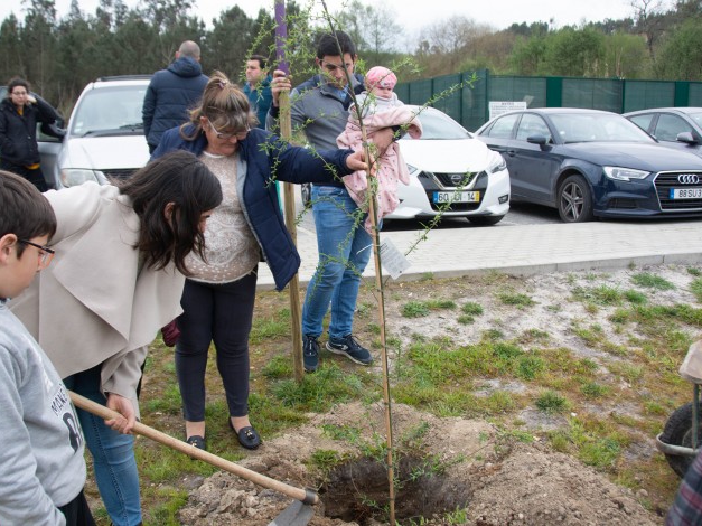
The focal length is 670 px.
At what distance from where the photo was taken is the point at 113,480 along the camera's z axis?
2.52 meters

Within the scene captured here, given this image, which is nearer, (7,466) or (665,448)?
(7,466)

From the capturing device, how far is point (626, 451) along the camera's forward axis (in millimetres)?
3454

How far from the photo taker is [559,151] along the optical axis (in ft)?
30.5

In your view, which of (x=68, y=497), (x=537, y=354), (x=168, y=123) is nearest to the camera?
(x=68, y=497)

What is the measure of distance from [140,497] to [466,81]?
2319 millimetres

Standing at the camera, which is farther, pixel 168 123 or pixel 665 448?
pixel 168 123

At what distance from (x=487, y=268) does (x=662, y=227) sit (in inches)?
131

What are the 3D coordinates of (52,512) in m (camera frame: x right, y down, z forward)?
(-0.74, 0.62, 1.64)

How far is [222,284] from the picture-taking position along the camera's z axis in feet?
10.5

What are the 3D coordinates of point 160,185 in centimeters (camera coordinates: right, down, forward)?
(-66, -27, 230)

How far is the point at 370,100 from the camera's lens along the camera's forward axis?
2710 millimetres

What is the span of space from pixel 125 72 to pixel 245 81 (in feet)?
110

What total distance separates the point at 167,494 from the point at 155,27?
141 ft

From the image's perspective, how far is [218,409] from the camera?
383 centimetres

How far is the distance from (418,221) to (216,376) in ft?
16.5

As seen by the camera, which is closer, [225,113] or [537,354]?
[225,113]

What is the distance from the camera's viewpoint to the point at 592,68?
32183mm

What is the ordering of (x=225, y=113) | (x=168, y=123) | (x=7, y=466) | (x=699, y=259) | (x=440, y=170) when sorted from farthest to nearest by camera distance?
(x=440, y=170)
(x=699, y=259)
(x=168, y=123)
(x=225, y=113)
(x=7, y=466)

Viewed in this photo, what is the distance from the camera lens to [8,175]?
1.72 m

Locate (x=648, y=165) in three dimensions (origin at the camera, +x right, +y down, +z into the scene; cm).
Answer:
(371, -122, 842)

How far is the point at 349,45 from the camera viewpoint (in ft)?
12.3

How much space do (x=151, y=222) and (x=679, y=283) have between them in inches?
209
